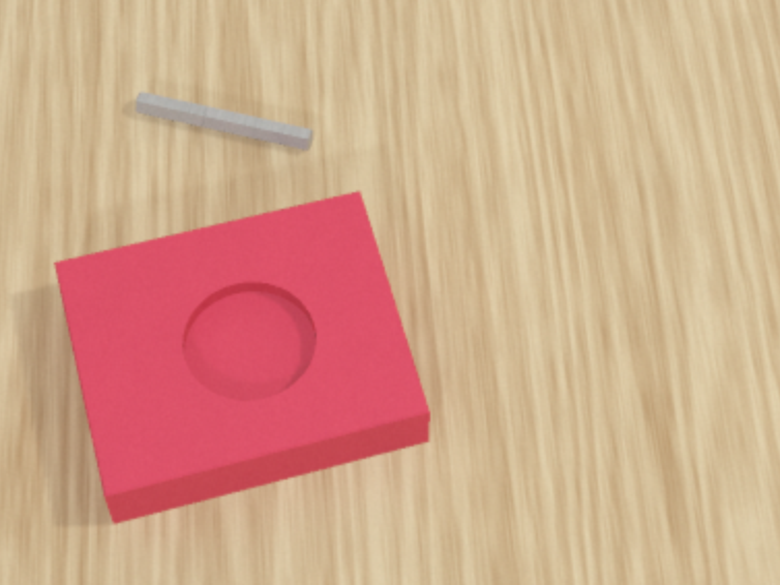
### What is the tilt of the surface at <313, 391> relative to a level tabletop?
approx. 0°

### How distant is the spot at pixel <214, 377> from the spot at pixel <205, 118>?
approx. 7.7 centimetres

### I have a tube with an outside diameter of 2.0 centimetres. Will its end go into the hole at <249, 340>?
yes

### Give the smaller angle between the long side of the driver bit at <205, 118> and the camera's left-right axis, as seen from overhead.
approx. 15°

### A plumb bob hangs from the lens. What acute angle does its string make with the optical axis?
approx. 29°

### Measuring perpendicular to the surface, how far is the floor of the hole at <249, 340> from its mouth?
approx. 0.5 centimetres

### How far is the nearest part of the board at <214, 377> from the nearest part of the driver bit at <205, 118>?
approx. 2.3 centimetres

